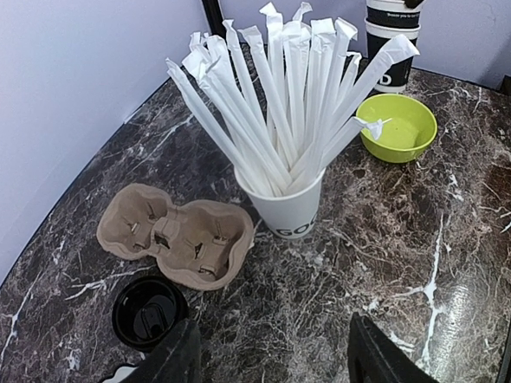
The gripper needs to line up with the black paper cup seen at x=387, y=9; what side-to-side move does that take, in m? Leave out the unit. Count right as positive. 0.158
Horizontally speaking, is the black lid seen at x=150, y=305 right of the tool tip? no
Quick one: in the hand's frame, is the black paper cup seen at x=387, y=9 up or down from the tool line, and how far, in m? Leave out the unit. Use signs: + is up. 0.156
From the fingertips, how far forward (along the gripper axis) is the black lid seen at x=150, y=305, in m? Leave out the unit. 0.156
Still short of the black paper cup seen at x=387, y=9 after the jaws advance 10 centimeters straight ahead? yes
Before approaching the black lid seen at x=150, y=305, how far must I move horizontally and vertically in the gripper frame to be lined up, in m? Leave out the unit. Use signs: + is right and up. -0.140, -0.175
